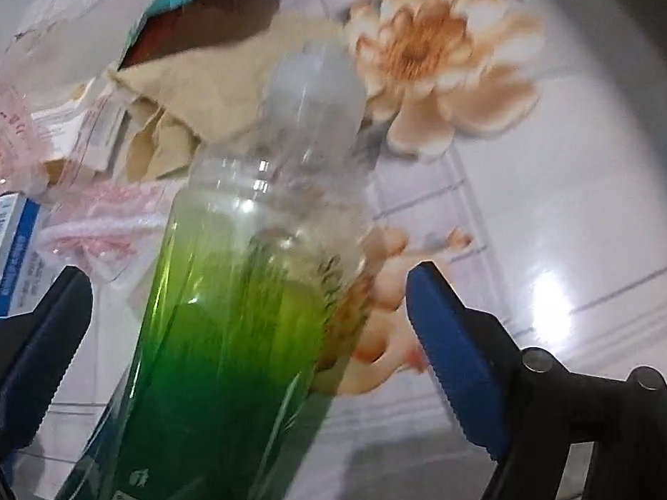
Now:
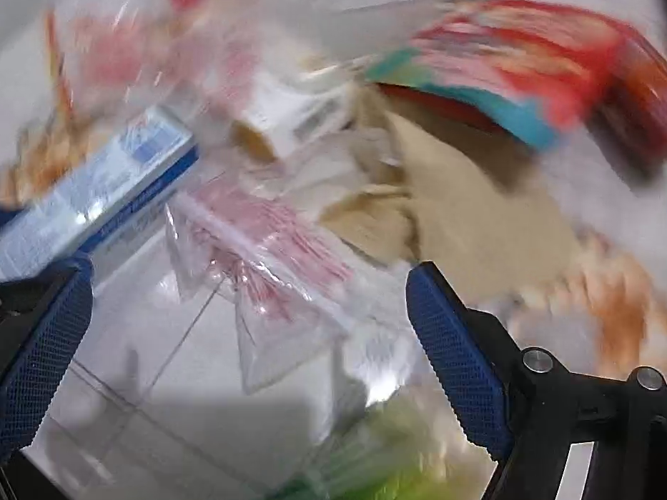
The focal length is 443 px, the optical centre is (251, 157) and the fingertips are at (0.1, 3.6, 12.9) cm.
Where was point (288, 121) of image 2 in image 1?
[80, 138]
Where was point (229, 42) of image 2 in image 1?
[11, 121]
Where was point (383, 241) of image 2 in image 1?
[176, 153]
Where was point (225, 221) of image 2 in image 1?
[62, 224]
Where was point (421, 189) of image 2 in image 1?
[165, 97]
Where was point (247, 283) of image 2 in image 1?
[88, 248]
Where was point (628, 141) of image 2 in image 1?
out of view
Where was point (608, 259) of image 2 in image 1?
[382, 8]
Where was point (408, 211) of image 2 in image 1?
[172, 119]
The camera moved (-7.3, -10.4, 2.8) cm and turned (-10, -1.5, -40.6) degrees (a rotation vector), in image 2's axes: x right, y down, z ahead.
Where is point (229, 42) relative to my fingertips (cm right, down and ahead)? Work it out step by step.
Same point in image 1: (11, 121)
Lens distortion: too large to triangulate
Depth by eye ≈ 27.2 cm
Right of the camera = (x − centre x) × depth / focal length = (229 − 251) × 27.2 / 443 = -1.4 cm
Down from the camera = (y − centre y) × depth / focal length = (42 − 157) × 27.2 / 443 = -7.1 cm
From the fingertips = (right, down, depth) − fingertips = (-1.4, -7.1, 27.2) − (0.1, 3.6, 12.9) = (-1.5, -10.7, 14.3) cm
Between the fingers? no
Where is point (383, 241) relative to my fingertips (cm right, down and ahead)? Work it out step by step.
Same point in image 1: (176, 153)
Lens distortion: small
Corrected for the turn = (176, 153) rotated by (10, 1.5, 40.6) degrees = (233, 36)
Disparity in y = 36 − 241 = -205 px
Pixels from centre = 36 − 157 = -121 px
Depth = (focal length × move down − pixels from centre × move ahead) / disparity = (443 × (-10.4) − (-121) × 2.8) / (-205) = (-4607.2 − (-338.8)) / (-205) = -4268.4 / (-205) = 20.8 cm
Right of the camera ≈ 6.5 cm
Down from the camera ≈ 4.1 cm
From the fingertips = (right, down, depth) − fingertips = (6.5, 4.1, 20.8) − (0.1, 3.6, 12.9) = (6.4, 0.5, 7.9) cm
Between the fingers? no
